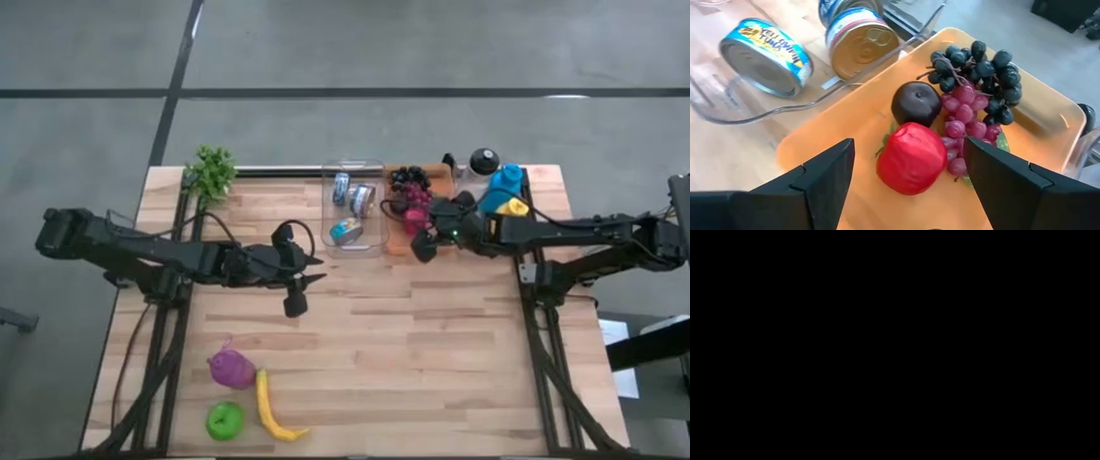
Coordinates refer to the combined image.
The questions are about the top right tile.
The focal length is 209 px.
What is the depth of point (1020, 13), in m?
2.096
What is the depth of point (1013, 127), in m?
0.273
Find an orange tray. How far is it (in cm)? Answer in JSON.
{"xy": [1055, 105], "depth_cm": 23.9}
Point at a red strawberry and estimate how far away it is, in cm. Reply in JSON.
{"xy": [911, 158], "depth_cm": 17.7}
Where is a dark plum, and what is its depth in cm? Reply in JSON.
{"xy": [915, 103], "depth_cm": 21.7}
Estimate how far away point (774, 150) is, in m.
0.223
